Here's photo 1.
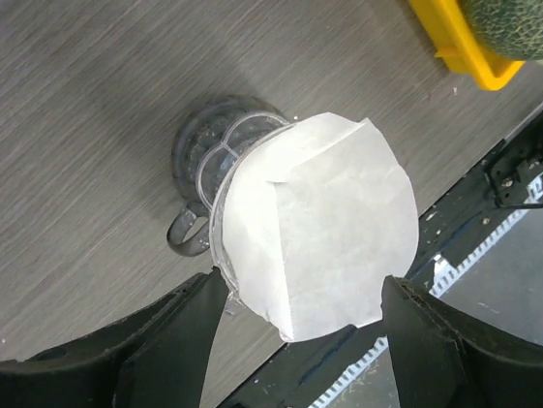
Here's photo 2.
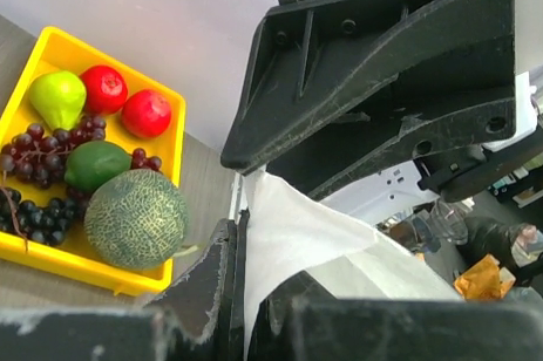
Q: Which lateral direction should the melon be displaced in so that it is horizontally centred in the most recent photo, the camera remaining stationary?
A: right
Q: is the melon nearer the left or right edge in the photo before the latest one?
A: right
